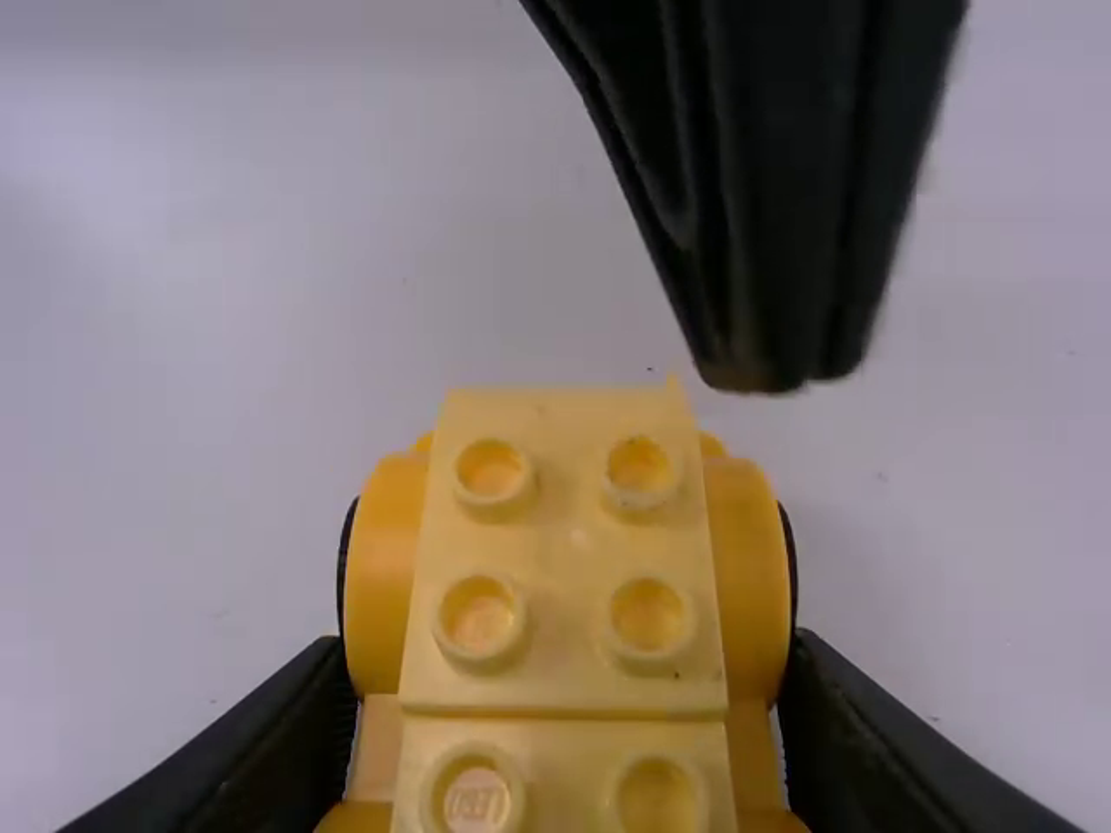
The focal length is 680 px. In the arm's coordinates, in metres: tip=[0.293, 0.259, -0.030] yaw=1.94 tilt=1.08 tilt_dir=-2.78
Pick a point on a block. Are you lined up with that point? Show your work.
Block: pixel (565, 599)
Where the gripper would land if lowered vertically: (562, 674)
Gap right in the image ~ -0.001 m
Gap up in the image ~ -0.002 m
Image right, in the arm's axes = (cos(yaw), sin(yaw)) = (cos(1.94), sin(1.94)) = (-0.361, 0.933)
Image up, in the arm's axes = (-sin(yaw), cos(yaw)) = (-0.933, -0.361)
Move = gap right * image right + gap up * image up = -0.001 * (-0.361, 0.933) + (-0.002) * (-0.933, -0.361) = (0.002, 0.000) m
Target = tip + move = (0.293, 0.259) + (0.002, 0.000) = (0.295, 0.259) m
Distance to move = sqrt(0.002**2 + 0.000**2) = 0.002 m
Lined up (within 0.02 m)? 0.002 < 0.02, so yes
